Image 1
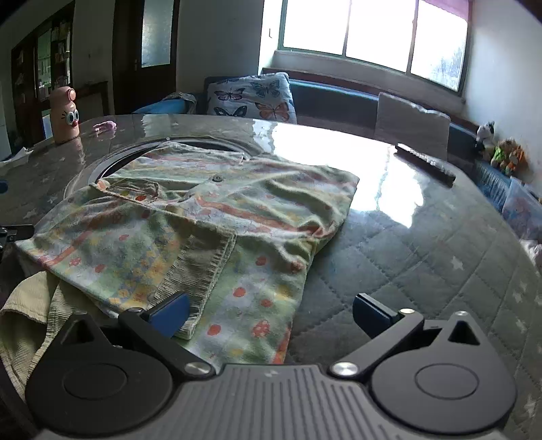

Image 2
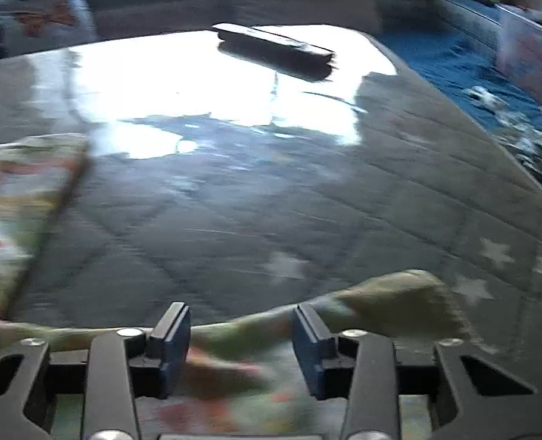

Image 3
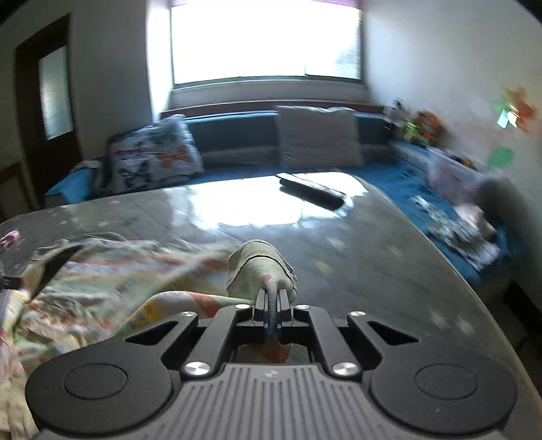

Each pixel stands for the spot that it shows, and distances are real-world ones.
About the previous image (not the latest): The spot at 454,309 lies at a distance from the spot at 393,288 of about 1.3 inches.
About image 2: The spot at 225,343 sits 7.3 inches from the camera.
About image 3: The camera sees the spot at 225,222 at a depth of 16.8 inches.
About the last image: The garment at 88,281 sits 11.8 inches from the camera.
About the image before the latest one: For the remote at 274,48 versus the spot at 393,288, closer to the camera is the spot at 393,288.
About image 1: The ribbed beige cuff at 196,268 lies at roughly 7.1 inches from the camera.
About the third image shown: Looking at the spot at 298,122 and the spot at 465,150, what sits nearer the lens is the spot at 465,150.
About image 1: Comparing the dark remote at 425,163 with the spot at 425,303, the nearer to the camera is the spot at 425,303.
